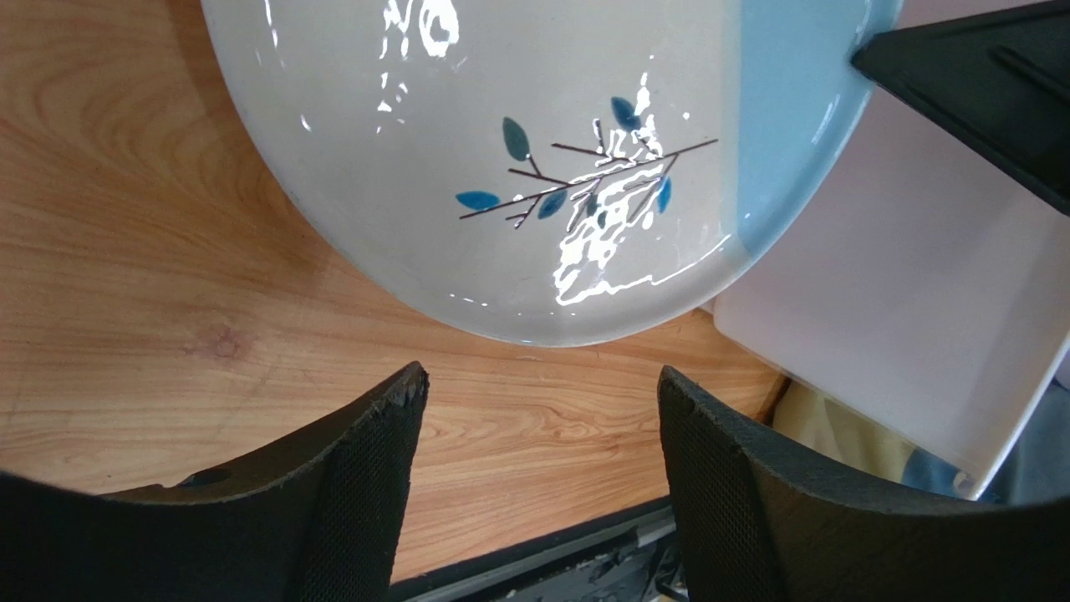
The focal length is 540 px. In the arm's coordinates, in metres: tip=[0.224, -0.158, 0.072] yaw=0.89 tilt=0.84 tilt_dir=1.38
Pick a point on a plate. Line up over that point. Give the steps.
Plate: at (552, 157)
Spot straight below the gripper: (464, 327)
Offset right in the picture ≈ 0.034 m
Offset up in the picture ≈ 0.048 m
Picture right, in the arm's axes = (cos(yaw), sin(yaw)) = (cos(0.89), sin(0.89)) = (0.629, 0.777)
Picture up, in the arm's axes = (-sin(yaw), cos(yaw)) = (-0.777, 0.629)
Move = offset right * picture right + offset up * picture up = 0.034 * (0.629, 0.777) + 0.048 * (-0.777, 0.629) = (-0.016, 0.057) m
New position = tip + move = (0.224, -0.158) + (-0.016, 0.057) = (0.208, -0.101) m
Distance to move = sqrt((-0.016)^2 + 0.057^2) = 0.059 m
Lined up to begin with (within 0.02 m)? 0.059 >= 0.02, so no
